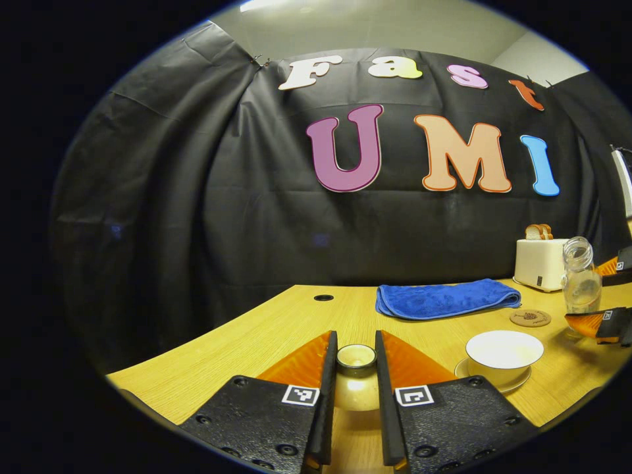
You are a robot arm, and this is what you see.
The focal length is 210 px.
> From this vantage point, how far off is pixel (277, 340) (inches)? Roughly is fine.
12in.
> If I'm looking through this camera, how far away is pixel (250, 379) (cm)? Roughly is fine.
7cm.
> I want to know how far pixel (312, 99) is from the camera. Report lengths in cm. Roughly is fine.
69cm.
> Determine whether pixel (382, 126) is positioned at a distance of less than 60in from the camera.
Yes.
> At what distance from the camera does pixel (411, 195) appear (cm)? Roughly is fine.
60cm.
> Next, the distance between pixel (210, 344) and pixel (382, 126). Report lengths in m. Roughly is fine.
0.81m.
